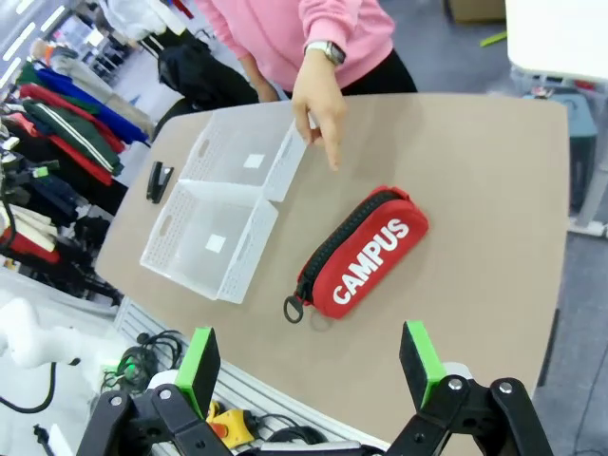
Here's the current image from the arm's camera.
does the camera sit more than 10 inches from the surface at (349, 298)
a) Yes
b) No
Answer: a
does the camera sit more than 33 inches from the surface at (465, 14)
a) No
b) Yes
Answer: b
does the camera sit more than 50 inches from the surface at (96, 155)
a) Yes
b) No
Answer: a
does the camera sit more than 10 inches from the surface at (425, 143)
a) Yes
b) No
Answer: a
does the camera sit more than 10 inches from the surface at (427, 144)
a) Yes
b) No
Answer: a
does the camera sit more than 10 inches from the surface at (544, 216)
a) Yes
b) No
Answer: a
